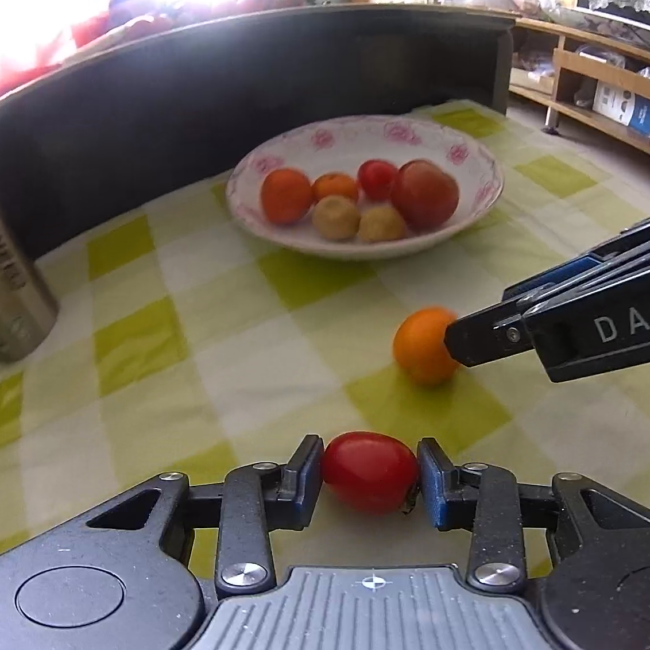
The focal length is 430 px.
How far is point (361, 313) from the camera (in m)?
0.22
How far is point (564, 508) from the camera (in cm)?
7.9
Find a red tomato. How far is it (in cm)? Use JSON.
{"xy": [372, 472], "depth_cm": 13.6}
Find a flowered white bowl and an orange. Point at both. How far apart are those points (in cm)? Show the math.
Flowered white bowl: pixel (334, 145), depth ≈ 31.8 cm
Orange: pixel (420, 350), depth ≈ 18.0 cm
Difference across the image ≈ 17.1 cm
Depth difference = 31.8 - 18.0 = 13.8 cm
Distance = √(difference across the image² + depth difference²) = √(17.1² + 13.8²) = 22.0 cm
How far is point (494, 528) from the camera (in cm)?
7.6
